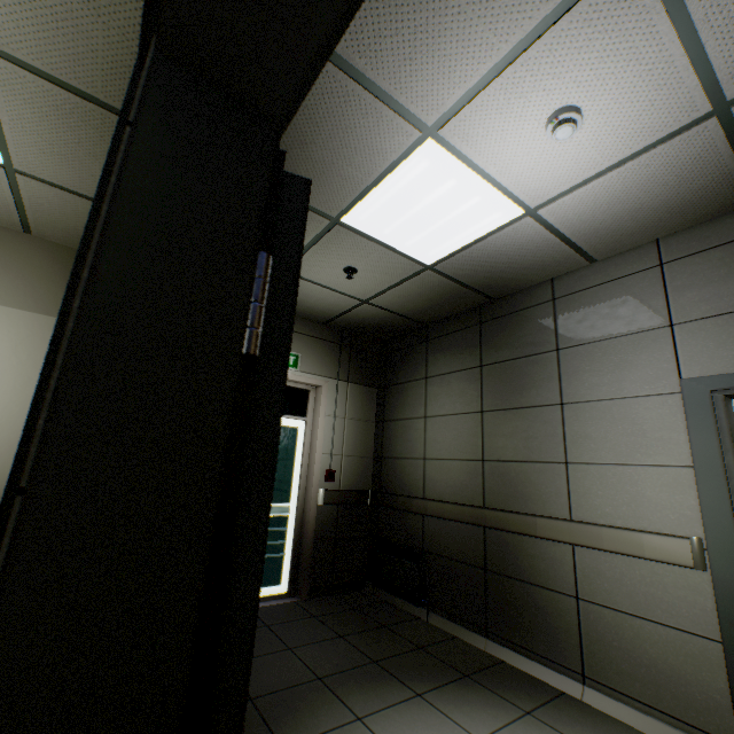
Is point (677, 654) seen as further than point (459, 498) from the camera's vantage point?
No

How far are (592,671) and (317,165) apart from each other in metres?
3.91

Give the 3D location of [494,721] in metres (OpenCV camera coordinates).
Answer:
(0.80, 2.22, 2.29)

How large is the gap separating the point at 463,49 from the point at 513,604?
3.83 meters

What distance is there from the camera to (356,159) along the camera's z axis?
2.25 meters

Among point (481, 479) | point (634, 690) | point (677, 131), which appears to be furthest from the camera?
point (481, 479)

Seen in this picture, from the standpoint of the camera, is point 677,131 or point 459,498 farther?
point 459,498

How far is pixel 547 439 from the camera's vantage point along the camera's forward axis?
3170 mm

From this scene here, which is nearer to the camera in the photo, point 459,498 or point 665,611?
point 665,611

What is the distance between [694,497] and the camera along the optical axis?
7.66 ft

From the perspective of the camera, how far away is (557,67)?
1.67 m

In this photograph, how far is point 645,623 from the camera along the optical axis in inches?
94.7

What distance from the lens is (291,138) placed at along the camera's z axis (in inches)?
83.8

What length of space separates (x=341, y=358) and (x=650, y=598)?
382cm

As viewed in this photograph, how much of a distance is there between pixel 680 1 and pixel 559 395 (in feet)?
8.03

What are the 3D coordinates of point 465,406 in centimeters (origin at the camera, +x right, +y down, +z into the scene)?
(106, 43, 397)

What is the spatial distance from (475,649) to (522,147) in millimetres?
3900

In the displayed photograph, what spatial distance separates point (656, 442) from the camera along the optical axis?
2553 mm

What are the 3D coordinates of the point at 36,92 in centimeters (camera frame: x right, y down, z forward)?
(-176, -146, 195)

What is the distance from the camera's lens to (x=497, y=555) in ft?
10.9

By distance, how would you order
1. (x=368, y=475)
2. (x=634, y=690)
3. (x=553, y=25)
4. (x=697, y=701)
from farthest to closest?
1. (x=368, y=475)
2. (x=634, y=690)
3. (x=697, y=701)
4. (x=553, y=25)

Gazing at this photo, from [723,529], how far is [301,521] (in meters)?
3.79

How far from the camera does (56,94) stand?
6.43 ft
